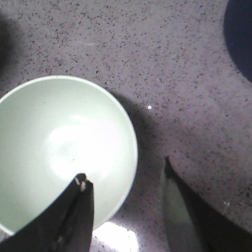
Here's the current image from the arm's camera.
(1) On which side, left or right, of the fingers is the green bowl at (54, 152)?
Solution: Left.
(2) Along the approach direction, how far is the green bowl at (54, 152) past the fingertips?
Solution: 12.7 cm.
